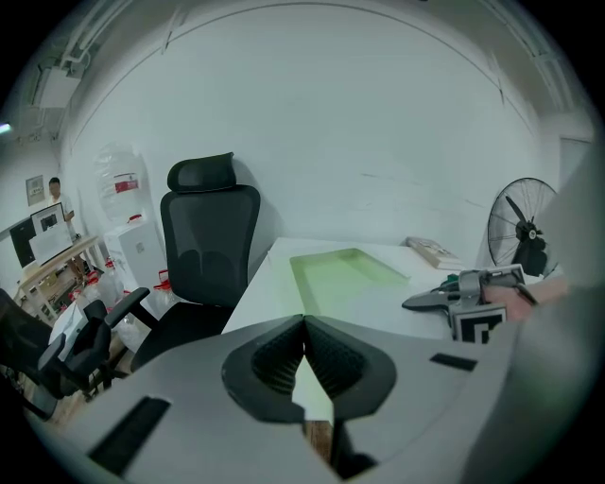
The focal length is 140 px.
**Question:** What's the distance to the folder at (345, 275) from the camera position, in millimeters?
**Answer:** 410 millimeters

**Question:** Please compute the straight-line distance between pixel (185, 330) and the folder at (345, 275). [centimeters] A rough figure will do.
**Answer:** 73 centimeters

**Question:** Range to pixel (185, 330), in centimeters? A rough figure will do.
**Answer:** 48 centimeters

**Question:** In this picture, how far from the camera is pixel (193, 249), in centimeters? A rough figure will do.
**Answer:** 58 centimeters

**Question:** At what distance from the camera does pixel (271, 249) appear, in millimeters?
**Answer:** 569 millimeters

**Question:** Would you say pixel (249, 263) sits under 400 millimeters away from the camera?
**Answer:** no

